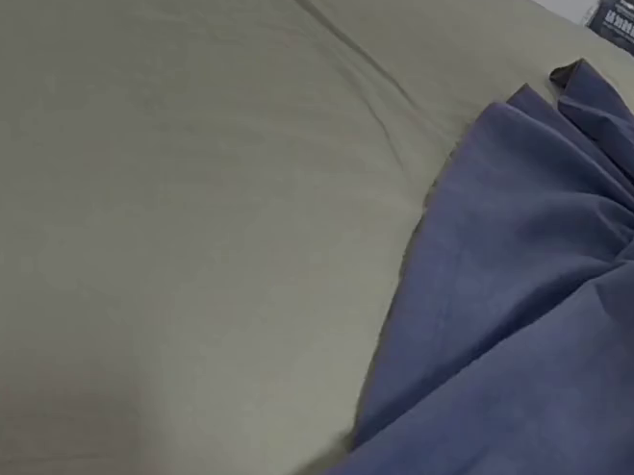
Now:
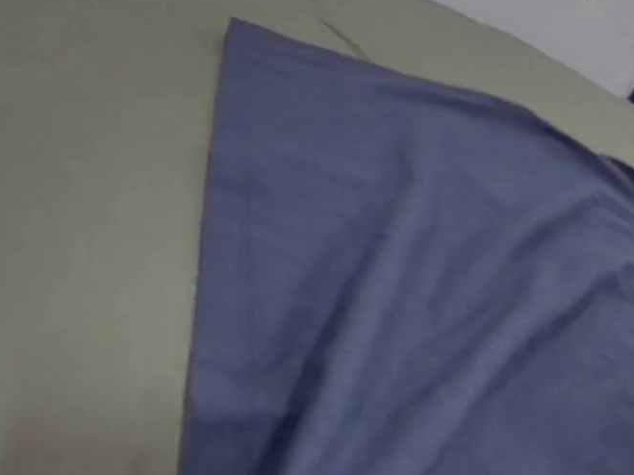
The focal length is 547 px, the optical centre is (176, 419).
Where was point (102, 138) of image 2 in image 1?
out of view
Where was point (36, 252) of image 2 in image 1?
out of view
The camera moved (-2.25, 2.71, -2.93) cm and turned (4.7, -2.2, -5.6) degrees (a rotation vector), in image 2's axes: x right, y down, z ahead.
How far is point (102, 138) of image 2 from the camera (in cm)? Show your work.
In image 1: out of view, so can't triangulate
Depth ≈ 23.7 cm
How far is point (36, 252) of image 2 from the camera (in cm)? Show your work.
In image 1: out of view, so can't triangulate
Depth ≈ 19.0 cm
